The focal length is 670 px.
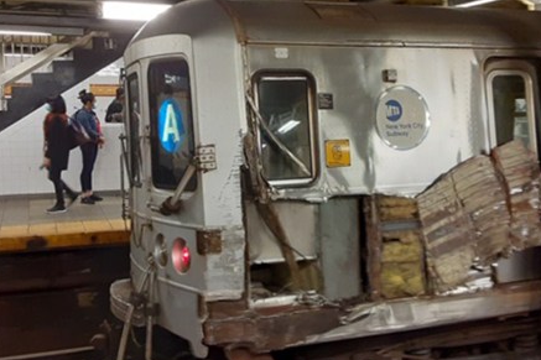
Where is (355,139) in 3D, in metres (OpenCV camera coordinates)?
(0.58, -0.28, 4.55)

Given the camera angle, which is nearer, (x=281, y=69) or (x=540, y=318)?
(x=281, y=69)

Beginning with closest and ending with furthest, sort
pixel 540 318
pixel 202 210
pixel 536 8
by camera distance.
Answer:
pixel 202 210 → pixel 540 318 → pixel 536 8

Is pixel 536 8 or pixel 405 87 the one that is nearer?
pixel 405 87

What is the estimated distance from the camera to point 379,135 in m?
4.61

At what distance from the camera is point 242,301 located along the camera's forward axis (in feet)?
14.1

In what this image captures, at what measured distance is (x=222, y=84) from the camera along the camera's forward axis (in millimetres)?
4268

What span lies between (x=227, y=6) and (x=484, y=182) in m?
2.21

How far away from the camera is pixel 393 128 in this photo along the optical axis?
4.65m

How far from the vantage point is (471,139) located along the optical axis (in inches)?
193

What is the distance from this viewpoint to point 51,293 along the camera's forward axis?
7.16 m

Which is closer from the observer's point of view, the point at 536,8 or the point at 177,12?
the point at 177,12

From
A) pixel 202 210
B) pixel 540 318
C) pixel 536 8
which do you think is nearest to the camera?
pixel 202 210

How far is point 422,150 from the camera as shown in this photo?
474 cm

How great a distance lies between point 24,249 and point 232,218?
139 inches

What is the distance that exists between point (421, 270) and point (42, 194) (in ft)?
28.5

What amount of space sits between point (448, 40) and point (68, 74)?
7.28m

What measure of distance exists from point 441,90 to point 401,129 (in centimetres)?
43

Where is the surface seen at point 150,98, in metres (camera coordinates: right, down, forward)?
(-0.89, -0.60, 4.88)

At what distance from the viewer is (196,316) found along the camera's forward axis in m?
4.35

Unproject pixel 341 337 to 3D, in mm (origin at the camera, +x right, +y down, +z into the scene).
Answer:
(469, 1045, 4489)

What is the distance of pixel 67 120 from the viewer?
31.2 ft

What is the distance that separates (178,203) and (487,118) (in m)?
2.36
